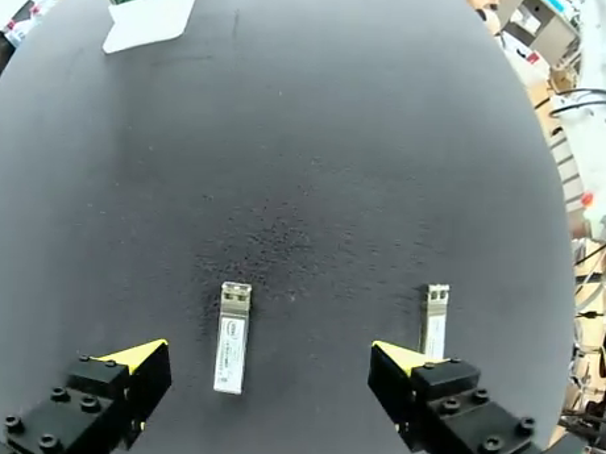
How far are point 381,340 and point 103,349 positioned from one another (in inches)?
6.03

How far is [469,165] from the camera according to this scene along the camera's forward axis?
173mm

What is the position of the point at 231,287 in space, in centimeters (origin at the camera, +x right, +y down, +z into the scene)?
(-3.4, 2.9, 12.6)

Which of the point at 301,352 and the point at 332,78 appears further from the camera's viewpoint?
the point at 332,78

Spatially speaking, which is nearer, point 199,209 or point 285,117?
point 199,209

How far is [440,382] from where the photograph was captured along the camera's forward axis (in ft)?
0.224

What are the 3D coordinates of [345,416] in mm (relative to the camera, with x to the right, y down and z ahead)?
(26, 99, 121)

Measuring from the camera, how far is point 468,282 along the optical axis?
149 millimetres

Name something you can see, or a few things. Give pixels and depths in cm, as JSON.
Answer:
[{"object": "optical module", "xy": [232, 338], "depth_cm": 11.9}]

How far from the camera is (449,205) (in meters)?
0.161

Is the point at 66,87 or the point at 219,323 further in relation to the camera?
the point at 66,87

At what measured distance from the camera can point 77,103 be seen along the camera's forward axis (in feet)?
0.498

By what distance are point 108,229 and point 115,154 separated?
5.1cm

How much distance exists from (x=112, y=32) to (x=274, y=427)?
34.1 cm

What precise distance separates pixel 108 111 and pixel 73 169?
1.97 inches

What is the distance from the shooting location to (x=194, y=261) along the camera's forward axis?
134mm

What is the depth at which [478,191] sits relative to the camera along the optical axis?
0.168 metres

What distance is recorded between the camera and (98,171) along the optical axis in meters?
0.140
